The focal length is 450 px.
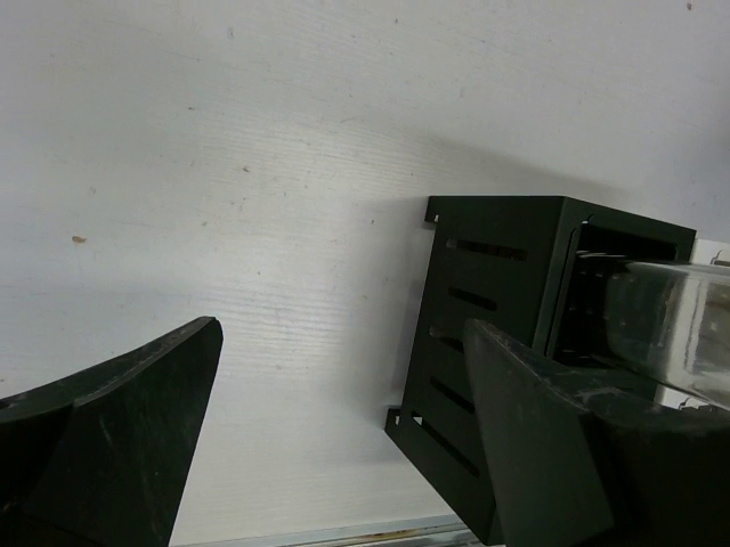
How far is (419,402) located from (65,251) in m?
0.24

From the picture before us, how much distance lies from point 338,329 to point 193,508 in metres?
0.16

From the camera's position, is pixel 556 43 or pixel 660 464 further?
pixel 556 43

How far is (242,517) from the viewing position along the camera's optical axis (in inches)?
12.82

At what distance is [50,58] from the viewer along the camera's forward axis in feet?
0.79

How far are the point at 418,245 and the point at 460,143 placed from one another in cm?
8.4

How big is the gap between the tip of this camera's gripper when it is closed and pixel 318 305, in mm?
172

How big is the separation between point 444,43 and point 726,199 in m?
0.36

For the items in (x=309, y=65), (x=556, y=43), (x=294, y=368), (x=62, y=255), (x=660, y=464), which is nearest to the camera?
(x=660, y=464)

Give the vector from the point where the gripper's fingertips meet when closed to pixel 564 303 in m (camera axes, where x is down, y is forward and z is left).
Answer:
(-0.004, 0.078, -0.111)

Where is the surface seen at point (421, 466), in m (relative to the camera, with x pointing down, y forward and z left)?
(0.128, 0.303, -0.044)

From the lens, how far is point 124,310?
0.28 meters

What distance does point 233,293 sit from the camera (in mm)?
297

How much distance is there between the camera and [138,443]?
96 mm

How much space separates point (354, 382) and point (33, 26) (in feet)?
0.96

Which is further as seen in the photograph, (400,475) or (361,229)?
(400,475)

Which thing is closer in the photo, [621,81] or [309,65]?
[309,65]

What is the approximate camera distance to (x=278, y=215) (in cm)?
29.9

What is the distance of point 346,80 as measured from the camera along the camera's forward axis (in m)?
0.30

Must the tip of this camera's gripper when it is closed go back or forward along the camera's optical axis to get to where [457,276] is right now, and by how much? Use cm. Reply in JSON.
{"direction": "forward", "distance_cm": 14.2}

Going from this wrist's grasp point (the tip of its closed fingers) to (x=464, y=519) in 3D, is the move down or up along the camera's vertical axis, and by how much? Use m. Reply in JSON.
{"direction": "down", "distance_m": 0.122}

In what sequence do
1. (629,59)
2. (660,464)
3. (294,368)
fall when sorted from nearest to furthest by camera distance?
1. (660,464)
2. (294,368)
3. (629,59)

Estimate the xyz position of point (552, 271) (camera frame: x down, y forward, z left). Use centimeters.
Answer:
(-0.3, 22.3, -9.8)

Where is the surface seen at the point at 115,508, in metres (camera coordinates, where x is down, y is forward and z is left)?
(0.046, 0.087, 0.048)

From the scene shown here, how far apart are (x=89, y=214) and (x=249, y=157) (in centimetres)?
10.0

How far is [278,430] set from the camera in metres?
0.33

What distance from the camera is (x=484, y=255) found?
26.8cm
